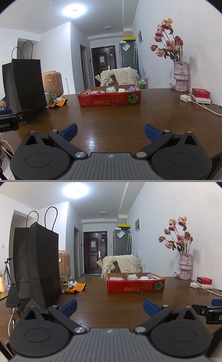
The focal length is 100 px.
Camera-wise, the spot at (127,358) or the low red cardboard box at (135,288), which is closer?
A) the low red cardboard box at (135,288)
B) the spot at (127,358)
B)
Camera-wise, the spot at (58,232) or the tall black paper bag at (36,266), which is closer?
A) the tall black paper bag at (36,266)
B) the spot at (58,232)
A)
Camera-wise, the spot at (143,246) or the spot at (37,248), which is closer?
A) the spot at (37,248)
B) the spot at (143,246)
A)
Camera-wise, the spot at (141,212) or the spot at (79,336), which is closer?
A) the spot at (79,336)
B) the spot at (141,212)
A)
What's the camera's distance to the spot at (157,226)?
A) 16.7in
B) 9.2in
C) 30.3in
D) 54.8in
D)
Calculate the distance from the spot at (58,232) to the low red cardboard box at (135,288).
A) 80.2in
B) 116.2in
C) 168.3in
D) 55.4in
B)
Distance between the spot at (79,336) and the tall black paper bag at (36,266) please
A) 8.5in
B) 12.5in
B)
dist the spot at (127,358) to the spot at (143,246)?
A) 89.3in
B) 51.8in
A)
